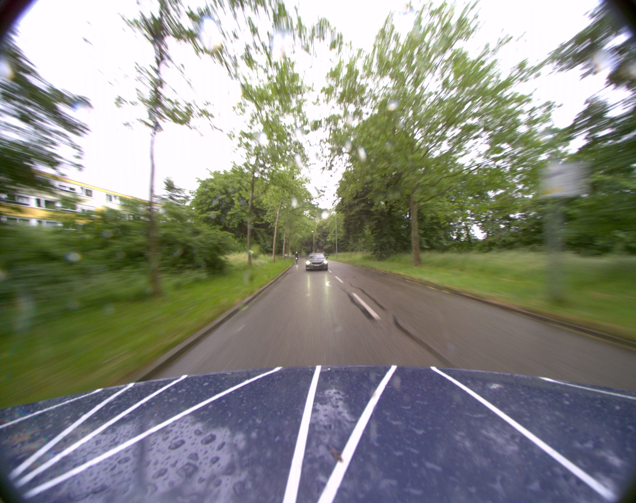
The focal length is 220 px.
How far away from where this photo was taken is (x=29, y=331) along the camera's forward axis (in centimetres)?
409

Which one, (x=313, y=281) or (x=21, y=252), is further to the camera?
(x=313, y=281)

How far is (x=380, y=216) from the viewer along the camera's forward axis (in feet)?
79.0

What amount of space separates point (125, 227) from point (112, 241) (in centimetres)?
106

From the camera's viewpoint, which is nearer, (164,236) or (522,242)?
(164,236)

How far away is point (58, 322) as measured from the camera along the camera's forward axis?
4.74 meters

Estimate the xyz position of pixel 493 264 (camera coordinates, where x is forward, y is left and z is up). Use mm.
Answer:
(10500, -8192, -516)

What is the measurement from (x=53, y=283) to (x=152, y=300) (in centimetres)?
231

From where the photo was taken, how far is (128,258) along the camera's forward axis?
908cm

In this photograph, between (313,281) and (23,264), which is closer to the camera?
(23,264)

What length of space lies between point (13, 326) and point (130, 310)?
196 cm

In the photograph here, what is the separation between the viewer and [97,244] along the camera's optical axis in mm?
11538

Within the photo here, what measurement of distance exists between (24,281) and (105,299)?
199 cm

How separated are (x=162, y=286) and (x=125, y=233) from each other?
166 inches

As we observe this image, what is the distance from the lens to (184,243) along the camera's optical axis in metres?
10.5

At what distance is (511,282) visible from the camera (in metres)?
9.16

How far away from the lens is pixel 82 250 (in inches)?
374

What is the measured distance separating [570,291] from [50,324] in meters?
13.4

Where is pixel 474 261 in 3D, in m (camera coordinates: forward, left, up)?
(12.59, -8.76, -0.43)

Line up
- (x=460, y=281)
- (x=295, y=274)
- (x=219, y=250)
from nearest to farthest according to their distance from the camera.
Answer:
1. (x=460, y=281)
2. (x=219, y=250)
3. (x=295, y=274)

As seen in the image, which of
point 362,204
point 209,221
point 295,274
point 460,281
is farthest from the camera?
point 209,221

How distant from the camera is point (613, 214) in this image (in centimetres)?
633

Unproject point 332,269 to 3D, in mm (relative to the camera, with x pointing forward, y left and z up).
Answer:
(20993, -1242, -1419)
